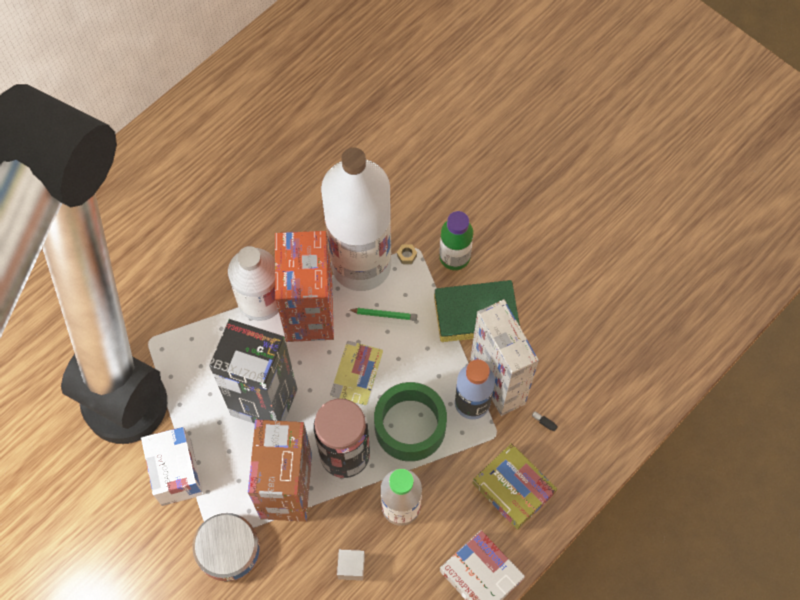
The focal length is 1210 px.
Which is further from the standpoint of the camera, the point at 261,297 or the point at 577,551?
the point at 577,551

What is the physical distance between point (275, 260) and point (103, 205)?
0.360 metres

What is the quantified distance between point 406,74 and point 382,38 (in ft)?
0.253

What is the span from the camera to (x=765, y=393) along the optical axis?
2.409 m

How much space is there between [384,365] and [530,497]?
0.278m

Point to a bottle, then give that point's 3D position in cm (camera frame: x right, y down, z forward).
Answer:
(358, 221), at (-5.3, -10.0, 154.9)

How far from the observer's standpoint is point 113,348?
1471 mm

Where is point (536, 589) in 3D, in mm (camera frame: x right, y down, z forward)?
(254, 539, 2261)

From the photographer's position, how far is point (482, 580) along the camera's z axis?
157.1cm

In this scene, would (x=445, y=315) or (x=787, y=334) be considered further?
(x=787, y=334)

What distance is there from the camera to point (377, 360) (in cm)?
171.4

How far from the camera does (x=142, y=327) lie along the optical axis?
173.7 centimetres

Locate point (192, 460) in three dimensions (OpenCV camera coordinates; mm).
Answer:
(-276, 213, 1613)

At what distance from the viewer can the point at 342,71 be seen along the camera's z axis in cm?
190.3

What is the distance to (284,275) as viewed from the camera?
1.594 m

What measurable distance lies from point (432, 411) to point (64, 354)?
527 mm

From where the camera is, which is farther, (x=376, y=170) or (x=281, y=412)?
(x=281, y=412)

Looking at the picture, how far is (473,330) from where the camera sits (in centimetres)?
170.2
